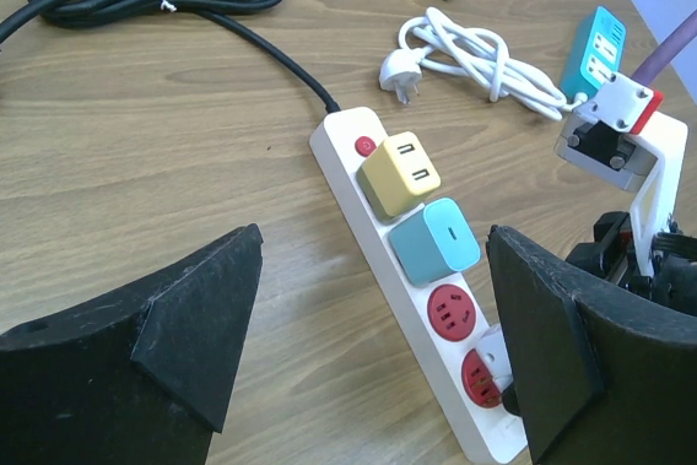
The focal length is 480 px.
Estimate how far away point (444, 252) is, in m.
0.27
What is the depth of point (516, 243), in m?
0.12
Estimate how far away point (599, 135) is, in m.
0.20
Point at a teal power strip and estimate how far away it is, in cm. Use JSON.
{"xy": [599, 43], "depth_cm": 55.9}
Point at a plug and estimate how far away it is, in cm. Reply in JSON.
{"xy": [399, 74], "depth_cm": 38.3}
